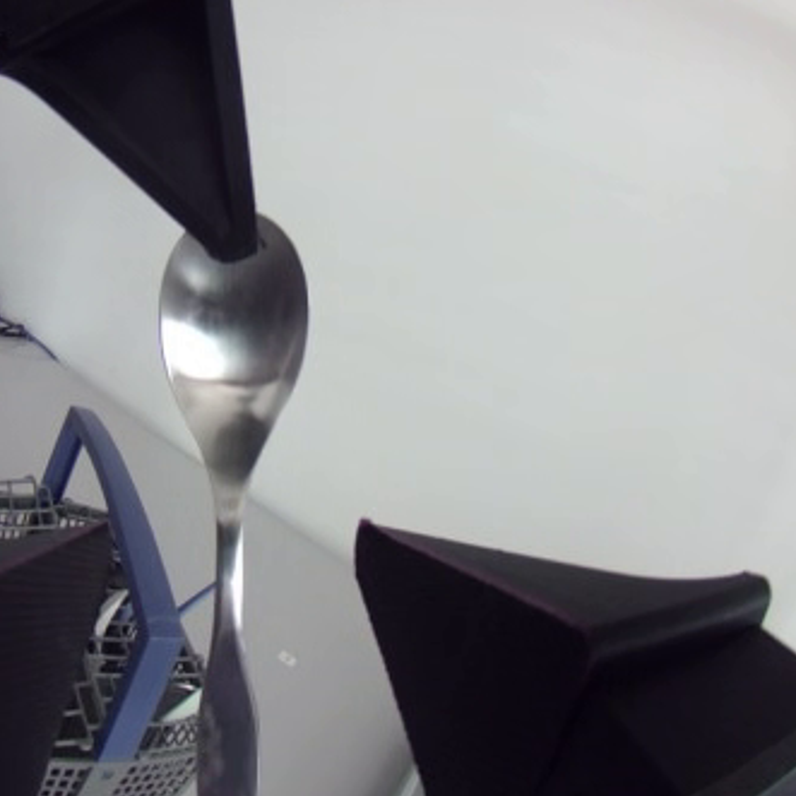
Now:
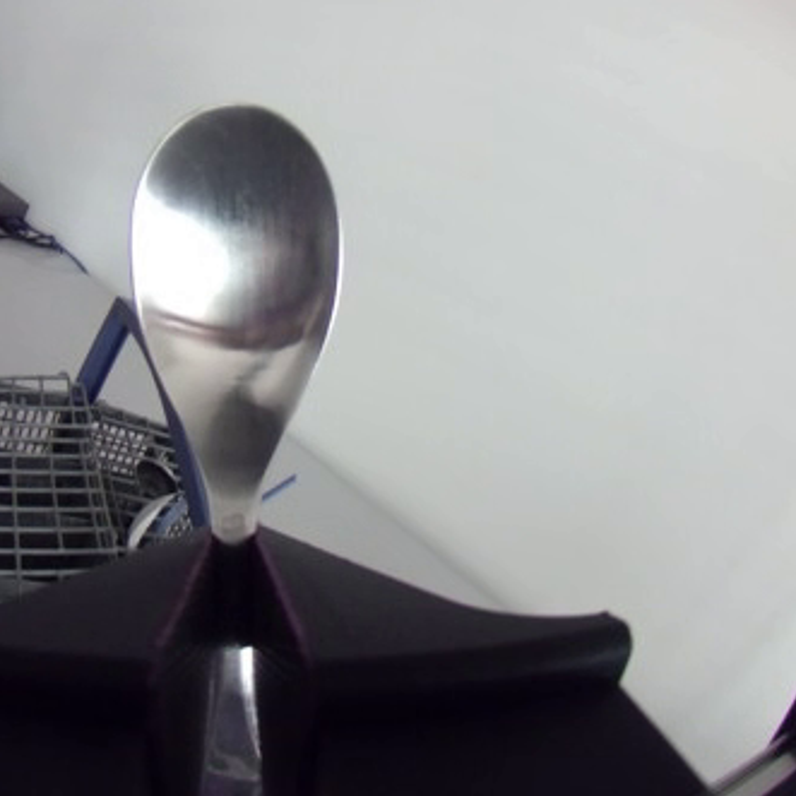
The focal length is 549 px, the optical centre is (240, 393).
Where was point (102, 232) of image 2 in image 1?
[70, 320]
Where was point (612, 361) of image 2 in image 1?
[569, 402]
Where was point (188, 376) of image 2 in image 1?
moved
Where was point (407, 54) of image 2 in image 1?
[347, 122]
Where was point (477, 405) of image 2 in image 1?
[440, 460]
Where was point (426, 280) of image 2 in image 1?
[381, 344]
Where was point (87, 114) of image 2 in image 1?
[47, 202]
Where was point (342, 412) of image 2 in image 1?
[311, 480]
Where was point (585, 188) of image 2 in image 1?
[529, 236]
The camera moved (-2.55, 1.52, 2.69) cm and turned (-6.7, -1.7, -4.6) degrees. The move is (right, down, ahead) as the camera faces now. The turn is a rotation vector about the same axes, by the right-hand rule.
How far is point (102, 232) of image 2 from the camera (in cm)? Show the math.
Match in image 1: (70, 320)
Lens distortion: too large to triangulate
Depth: about 97.9 cm
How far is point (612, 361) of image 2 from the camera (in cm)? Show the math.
Match in image 1: (569, 402)
Lens distortion: too large to triangulate
Depth: about 58.3 cm
